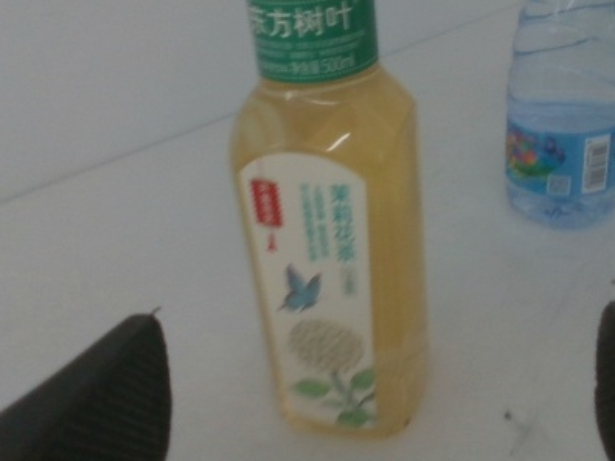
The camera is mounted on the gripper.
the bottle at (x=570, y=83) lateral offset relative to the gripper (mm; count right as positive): 97
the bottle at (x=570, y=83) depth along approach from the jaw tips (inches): 8.8
